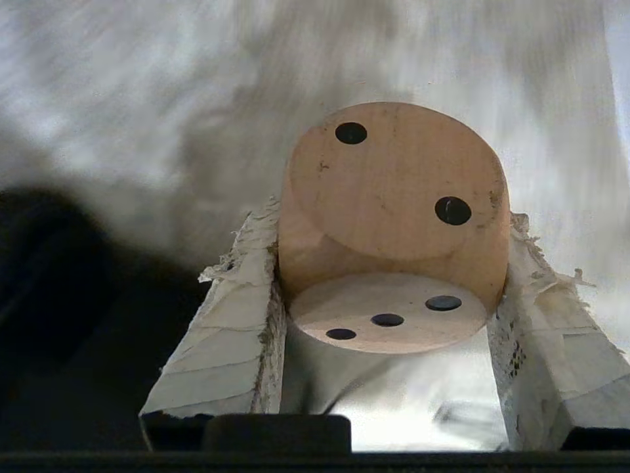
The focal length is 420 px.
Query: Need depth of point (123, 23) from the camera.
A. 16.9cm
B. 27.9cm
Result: B
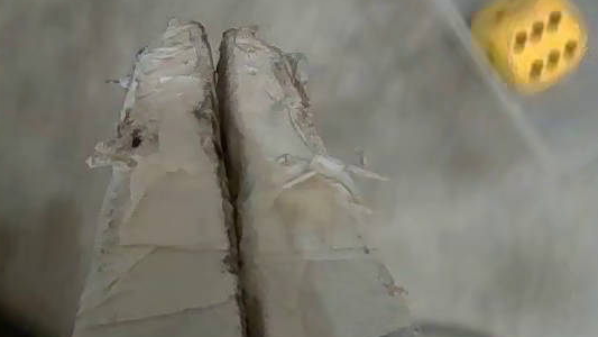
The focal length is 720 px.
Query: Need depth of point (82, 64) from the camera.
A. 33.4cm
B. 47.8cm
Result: B
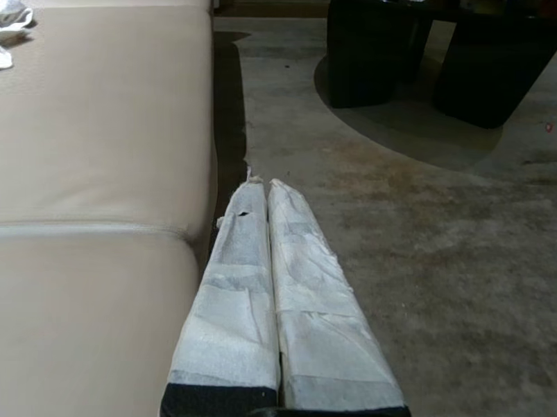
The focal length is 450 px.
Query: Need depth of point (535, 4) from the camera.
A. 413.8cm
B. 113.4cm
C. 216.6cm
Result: B
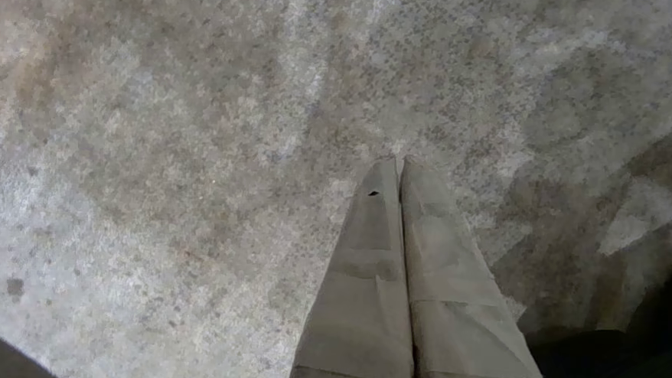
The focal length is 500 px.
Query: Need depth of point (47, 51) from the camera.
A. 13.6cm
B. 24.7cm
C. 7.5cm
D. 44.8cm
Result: D
